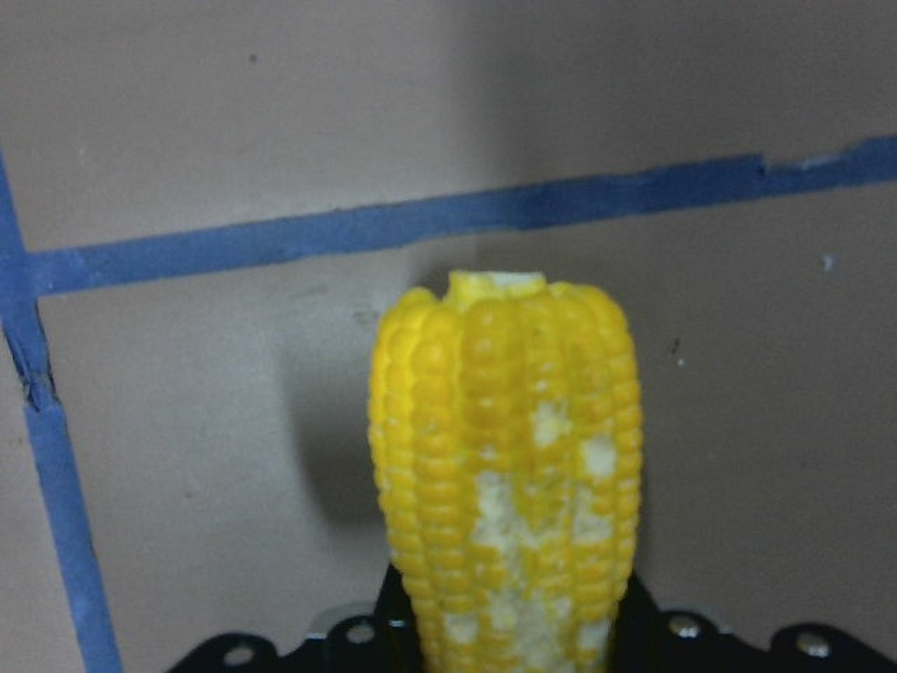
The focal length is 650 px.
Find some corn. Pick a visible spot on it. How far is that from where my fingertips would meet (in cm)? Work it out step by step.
Where the fingertips would meet: pixel (502, 571), depth ≈ 16.0 cm
Corn: pixel (506, 412), depth ≈ 11.2 cm
Forward = object depth − fingertip depth = 11.2 − 16.0 = -4.8 cm
Right of the fingertips ≈ -0.3 cm
Down from the fingertips ≈ -4.5 cm
Straight-line distance = √(forward² + right² + down²) = √((-4.8)² + (-0.3)² + (-4.5)²) = 6.6 cm
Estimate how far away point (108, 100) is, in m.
0.153
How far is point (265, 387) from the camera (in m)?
0.165
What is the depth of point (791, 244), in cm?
15.9
